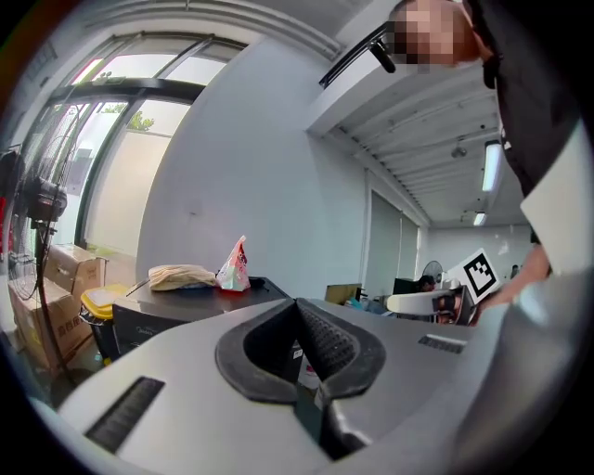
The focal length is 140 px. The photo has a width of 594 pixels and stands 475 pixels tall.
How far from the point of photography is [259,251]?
113.3cm

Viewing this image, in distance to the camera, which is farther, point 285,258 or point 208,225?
point 285,258

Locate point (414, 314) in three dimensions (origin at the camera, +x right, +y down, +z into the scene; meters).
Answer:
(0.168, 0.113, 0.148)

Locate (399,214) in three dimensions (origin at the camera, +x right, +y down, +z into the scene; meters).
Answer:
(2.458, -0.477, 2.870)

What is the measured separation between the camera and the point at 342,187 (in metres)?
1.669

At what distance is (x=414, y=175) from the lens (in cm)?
205.1

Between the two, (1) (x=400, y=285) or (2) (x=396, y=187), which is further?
(2) (x=396, y=187)

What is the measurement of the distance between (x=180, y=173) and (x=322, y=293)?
1733 millimetres

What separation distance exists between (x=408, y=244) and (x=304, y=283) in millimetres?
3468

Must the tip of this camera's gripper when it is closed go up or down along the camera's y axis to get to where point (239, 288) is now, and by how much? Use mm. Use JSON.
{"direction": "down", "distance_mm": 166}

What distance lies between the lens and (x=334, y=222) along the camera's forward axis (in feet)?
5.166

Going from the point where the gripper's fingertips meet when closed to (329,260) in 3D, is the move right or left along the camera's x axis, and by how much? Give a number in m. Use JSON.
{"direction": "right", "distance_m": 0.357}

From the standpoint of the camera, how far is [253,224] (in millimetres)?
1115

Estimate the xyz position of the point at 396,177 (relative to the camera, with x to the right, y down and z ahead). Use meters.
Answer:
(1.972, -1.124, 2.286)

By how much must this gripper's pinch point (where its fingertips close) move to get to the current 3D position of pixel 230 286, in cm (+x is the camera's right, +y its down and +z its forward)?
(-26.6, 15.0, 39.3)

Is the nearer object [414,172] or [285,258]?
[285,258]

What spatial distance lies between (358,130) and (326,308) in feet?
7.077

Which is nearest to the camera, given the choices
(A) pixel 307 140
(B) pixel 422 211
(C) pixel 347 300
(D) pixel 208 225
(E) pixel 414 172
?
(D) pixel 208 225

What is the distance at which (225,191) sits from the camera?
3.292 feet

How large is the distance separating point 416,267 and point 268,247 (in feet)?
15.361

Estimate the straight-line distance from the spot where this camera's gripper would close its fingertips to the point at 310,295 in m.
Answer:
1.407

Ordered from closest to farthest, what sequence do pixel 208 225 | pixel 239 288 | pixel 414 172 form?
pixel 239 288
pixel 208 225
pixel 414 172

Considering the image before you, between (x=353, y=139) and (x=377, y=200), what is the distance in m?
1.193

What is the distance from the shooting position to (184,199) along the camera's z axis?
85.2cm

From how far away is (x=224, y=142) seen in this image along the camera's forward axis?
3.217ft

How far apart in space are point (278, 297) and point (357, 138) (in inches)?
85.32

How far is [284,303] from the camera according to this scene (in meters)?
0.101
